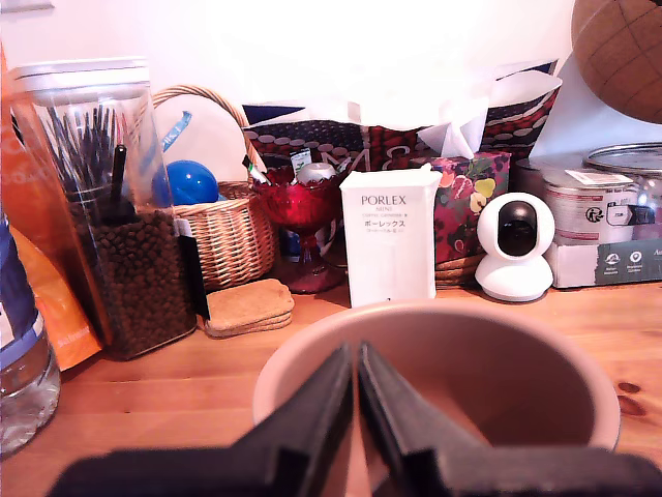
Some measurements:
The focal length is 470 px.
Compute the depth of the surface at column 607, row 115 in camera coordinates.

61.2 centimetres

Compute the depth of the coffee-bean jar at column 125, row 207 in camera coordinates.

39.9 centimetres

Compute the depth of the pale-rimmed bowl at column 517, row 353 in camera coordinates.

23.8 centimetres

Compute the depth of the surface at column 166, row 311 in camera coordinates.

44.1 centimetres

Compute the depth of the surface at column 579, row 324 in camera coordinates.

41.9 centimetres

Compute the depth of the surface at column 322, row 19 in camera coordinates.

61.1 centimetres

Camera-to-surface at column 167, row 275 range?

43.5 centimetres

